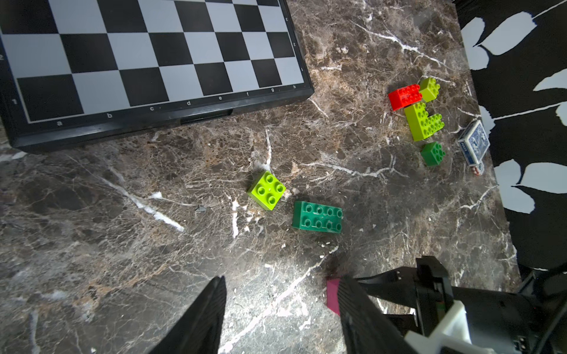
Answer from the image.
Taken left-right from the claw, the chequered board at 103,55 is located 0.149 m left.
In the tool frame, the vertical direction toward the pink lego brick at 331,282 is down.
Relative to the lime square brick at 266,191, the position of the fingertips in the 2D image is lower.
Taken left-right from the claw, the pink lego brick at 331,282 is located 0.070 m right.
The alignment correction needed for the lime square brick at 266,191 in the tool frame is 0.013 m left and 0.033 m down.
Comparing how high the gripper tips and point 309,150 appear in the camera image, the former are lower.
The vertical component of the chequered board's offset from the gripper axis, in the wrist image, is 0.094 m up.
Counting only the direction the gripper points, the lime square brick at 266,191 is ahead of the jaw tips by 0.130 m.
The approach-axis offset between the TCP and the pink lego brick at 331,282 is 0.109 m.
